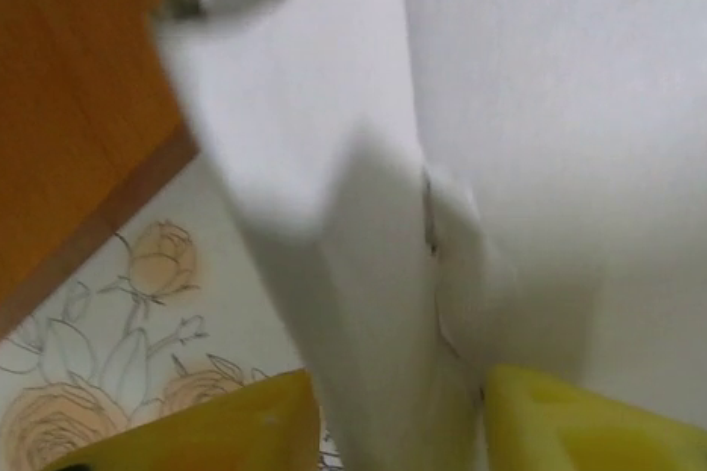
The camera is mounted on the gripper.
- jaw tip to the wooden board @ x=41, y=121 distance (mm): 94
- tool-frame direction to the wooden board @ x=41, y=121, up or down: up
